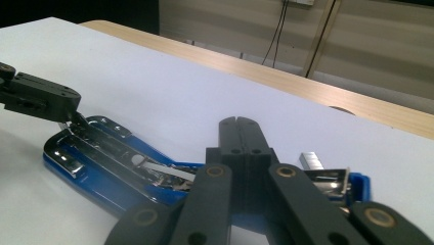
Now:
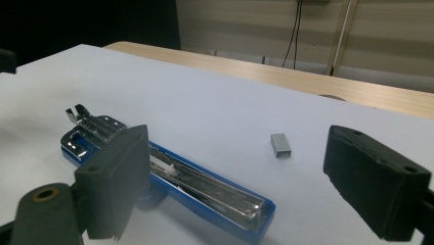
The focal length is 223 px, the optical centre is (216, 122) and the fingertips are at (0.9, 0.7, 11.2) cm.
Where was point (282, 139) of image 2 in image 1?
[315, 160]
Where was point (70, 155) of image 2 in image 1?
[57, 169]
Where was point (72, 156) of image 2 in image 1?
[61, 170]
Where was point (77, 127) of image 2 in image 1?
[65, 133]
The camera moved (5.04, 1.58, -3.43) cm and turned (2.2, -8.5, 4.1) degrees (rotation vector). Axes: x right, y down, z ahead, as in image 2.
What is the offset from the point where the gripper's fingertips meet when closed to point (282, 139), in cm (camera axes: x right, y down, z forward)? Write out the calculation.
In image 1: (315, 160)
Lens distortion: small
Without the rotation = (315, 160) rotated by (-2.2, 8.5, -4.1) degrees = (362, 163)
Parallax in x = 362 − 282 = 80 px
Pixels from centre = 362 − 216 = 146 px
Depth = (focal length × move right − pixels from centre × move ahead) / parallax = (223 × 5.04 − 146 × (-3.43)) / 80 = (1123.92 − (-500.78)) / 80 = 1624.7 / 80 = 20.3 cm
Right of the camera = (x − centre x) × depth / focal length = (282 − 216) × 20.3 / 223 = 6.0 cm
Down from the camera = (y − centre y) × depth / focal length = (139 − 122) × 20.3 / 223 = 1.5 cm
From the fingertips = (right, down, depth) − fingertips = (6.0, 1.5, 20.3) − (0.9, 0.7, 11.2) = (5.1, 0.8, 9.1) cm
Between the fingers? no
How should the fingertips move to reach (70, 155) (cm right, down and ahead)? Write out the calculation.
In image 1: (57, 169)
Lens distortion: small
Without the rotation = (57, 169) rotated by (-2.2, 8.5, -4.1) degrees = (105, 183)
Parallax in x = 105 − 70 = 35 px
Pixels from centre = 105 − 216 = -111 px
Depth = (focal length × move right − pixels from centre × move ahead) / parallax = (223 × 5.04 − (-111) × (-3.43)) / 35 = (1123.92 − 380.73) / 35 = 743.19 / 35 = 21.2 cm
Right of the camera ≈ -14.1 cm
Down from the camera ≈ 3.2 cm
From the fingertips = (right, down, depth) − fingertips = (-14.1, 3.2, 21.2) − (0.9, 0.7, 11.2) = (-15.0, 2.5, 10.0) cm
Between the fingers? no
